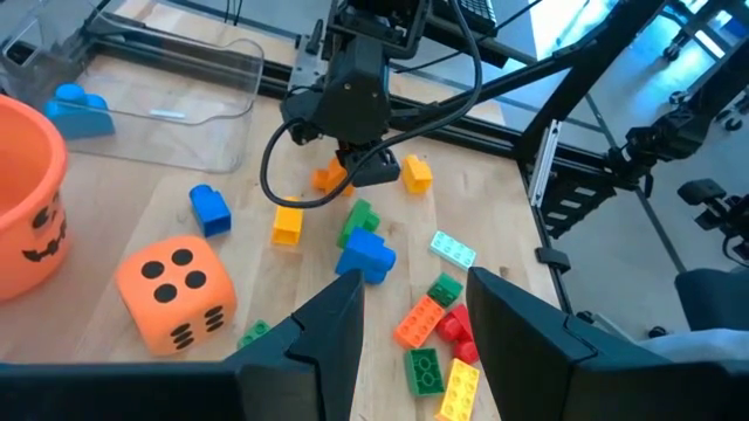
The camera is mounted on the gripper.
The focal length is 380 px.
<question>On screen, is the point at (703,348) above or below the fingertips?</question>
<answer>In the frame, the point at (703,348) is below the fingertips.</answer>
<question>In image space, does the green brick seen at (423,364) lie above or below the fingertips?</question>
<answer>In the photo, the green brick seen at (423,364) is below the fingertips.</answer>
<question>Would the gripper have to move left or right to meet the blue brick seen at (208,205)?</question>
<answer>Left.</answer>
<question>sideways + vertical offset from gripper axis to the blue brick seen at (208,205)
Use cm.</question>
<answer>The gripper should go 20.3 cm left and 8.1 cm down.</answer>
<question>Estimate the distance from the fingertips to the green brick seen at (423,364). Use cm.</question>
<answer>It's 33.8 cm.</answer>
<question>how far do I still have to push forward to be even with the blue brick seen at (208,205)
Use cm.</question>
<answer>Estimated 31.0 cm.</answer>
